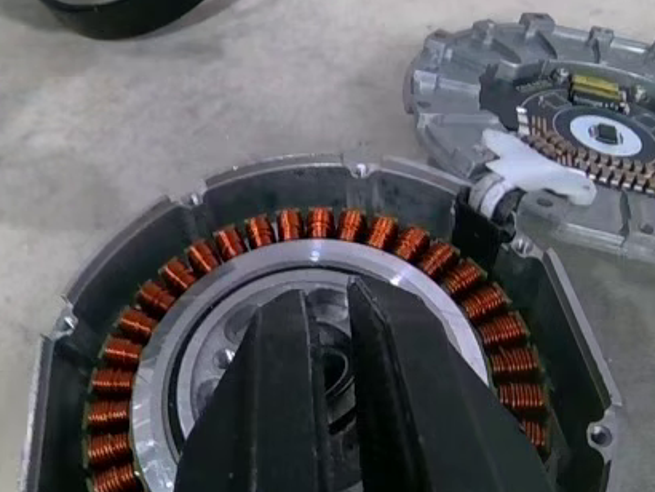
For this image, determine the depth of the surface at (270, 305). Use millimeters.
95
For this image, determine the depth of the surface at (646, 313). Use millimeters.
137
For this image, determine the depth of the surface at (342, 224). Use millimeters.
130
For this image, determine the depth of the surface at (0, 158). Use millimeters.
182
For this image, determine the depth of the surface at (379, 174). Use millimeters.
130
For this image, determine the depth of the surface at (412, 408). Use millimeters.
66
